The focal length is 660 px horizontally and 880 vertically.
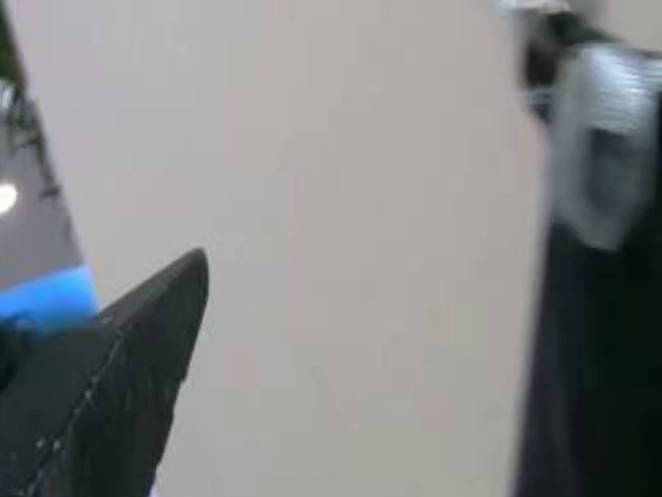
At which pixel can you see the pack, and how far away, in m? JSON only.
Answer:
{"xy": [638, 454], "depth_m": 0.165}

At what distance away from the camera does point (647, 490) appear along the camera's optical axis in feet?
0.55

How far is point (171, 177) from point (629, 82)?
38.5cm

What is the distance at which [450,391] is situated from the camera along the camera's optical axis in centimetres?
25.5

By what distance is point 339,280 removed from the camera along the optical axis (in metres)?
0.31

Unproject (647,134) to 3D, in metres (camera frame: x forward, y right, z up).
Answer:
(0.142, 0.073, 0.020)

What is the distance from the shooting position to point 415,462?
0.28m

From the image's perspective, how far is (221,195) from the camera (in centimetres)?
41.4

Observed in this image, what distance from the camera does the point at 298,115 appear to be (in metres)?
0.32

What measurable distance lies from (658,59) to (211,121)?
305 millimetres

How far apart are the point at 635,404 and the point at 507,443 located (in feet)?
0.25

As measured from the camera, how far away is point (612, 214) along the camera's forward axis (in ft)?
0.50

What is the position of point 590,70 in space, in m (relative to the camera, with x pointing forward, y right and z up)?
(0.149, 0.062, 0.032)

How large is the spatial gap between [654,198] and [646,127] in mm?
14

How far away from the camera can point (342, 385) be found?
324 millimetres
